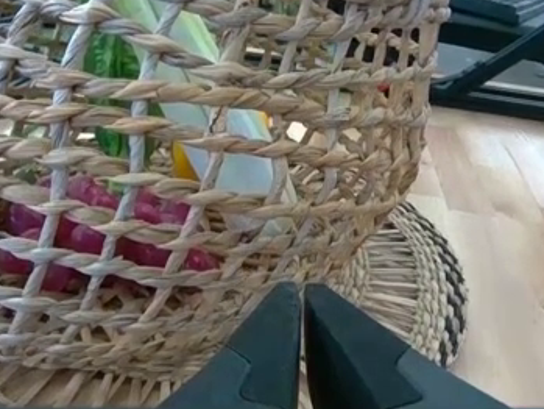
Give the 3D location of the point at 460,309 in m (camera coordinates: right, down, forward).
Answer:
(0.103, 0.058, 0.279)

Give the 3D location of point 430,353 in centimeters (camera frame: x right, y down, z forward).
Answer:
(7.8, 7.4, 24.9)

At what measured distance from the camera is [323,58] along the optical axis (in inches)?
6.07

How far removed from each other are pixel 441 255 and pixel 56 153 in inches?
9.97

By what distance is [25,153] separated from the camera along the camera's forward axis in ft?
0.433

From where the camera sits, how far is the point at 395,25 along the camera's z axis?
0.545 feet

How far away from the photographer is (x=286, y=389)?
2.43 inches

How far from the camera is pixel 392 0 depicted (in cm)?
16.0

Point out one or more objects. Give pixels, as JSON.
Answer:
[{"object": "basket", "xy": [144, 133]}]

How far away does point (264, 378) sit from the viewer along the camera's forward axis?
6.3 centimetres

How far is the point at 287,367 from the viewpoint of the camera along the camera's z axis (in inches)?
2.65

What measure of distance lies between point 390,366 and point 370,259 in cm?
24.8

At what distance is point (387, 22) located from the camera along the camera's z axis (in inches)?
6.52

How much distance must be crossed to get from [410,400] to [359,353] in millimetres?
14

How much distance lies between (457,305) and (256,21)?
20.9 centimetres
